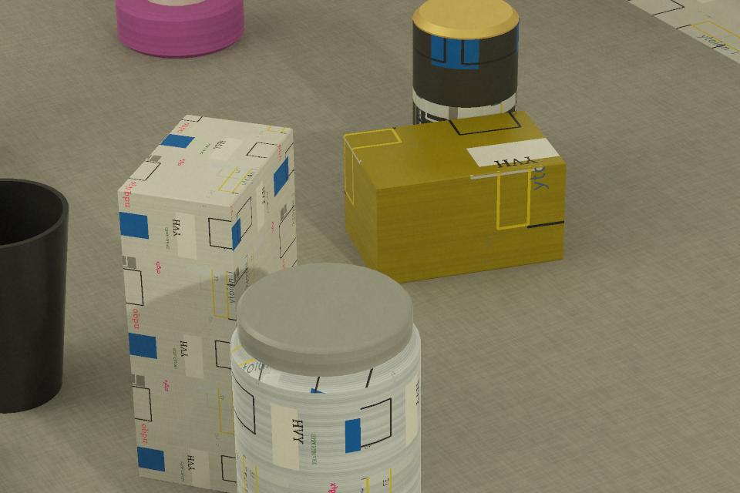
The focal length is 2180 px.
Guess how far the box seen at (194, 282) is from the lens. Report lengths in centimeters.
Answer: Roughly 105.8 centimetres.
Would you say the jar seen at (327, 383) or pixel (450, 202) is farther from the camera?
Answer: Pixel (450, 202).
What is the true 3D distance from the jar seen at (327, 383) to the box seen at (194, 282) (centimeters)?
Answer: Roughly 13.0 centimetres.
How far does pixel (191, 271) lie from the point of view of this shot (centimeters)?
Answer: Roughly 105.6 centimetres.
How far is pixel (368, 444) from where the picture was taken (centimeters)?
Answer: Roughly 97.2 centimetres.
